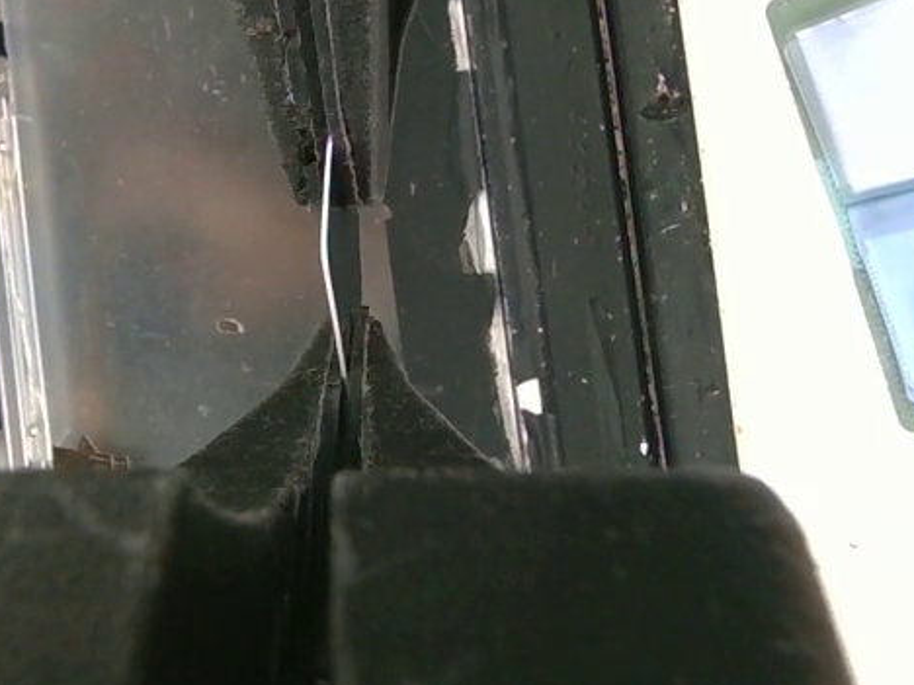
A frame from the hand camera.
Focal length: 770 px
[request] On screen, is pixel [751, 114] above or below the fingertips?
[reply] above
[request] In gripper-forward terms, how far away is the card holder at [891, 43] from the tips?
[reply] 13.3cm
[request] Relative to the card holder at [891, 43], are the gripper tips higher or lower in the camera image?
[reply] lower
